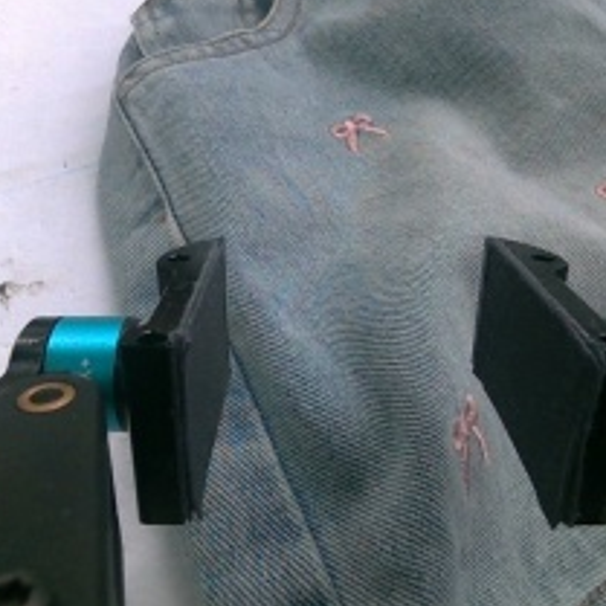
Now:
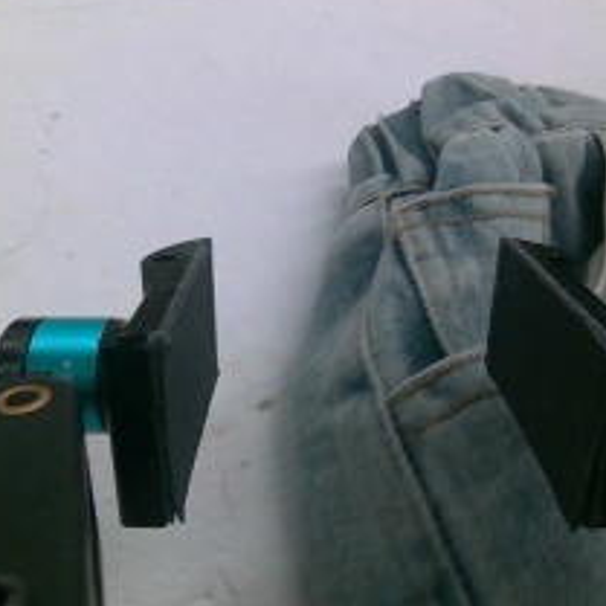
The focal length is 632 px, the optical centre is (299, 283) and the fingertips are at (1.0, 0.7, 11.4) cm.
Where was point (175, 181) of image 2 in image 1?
[85, 49]
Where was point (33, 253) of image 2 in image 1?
out of view
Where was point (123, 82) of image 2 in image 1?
out of view
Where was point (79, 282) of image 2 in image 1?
[22, 103]
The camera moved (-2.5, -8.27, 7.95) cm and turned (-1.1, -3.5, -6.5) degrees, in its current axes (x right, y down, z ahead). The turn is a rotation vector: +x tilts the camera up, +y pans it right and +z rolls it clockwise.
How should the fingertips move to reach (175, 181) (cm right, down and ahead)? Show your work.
In image 1: (85, 49)
Lens distortion: small
Without the rotation = (85, 49) rotated by (1.1, 3.5, 6.5) degrees = (154, 19)
Shift in y = 19 - 181 = -162 px
Pixels from centre = 19 - 283 = -264 px
Depth = (focal length × move down - pixels from centre × move ahead) / shift = (632 × (-8.27) - (-264) × 7.95) / (-162) = (-5226.64 - (-2098.8)) / (-162) = -3127.84 / (-162) = 19.3 cm
Right of the camera = (x - centre x) × depth / focal length = (175 - 299) × 19.3 / 632 = -3.8 cm
Down from the camera = (y - centre y) × depth / focal length = (181 - 283) × 19.3 / 632 = -3.1 cm
From the fingertips = (right, down, depth) - fingertips = (-3.8, -3.1, 19.3) - (1.0, 0.7, 11.4) = (-4.8, -3.8, 7.9) cm
If I closed now, would that point be between the fingertips? no
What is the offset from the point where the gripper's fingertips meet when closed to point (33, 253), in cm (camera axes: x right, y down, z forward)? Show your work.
In image 1: out of view, so can't triangulate
Estimated depth ≈ 16.2 cm
Right of the camera = (x - centre x) × depth / focal length = (33 - 299) × 16.2 / 632 = -6.8 cm
Down from the camera = (y - centre y) × depth / focal length = (253 - 283) × 16.2 / 632 = -0.8 cm
From the fingertips = (right, down, depth) - fingertips = (-6.8, -0.8, 16.2) - (1.0, 0.7, 11.4) = (-7.8, -1.5, 4.8) cm
If I closed now, would that point be between the fingertips? no
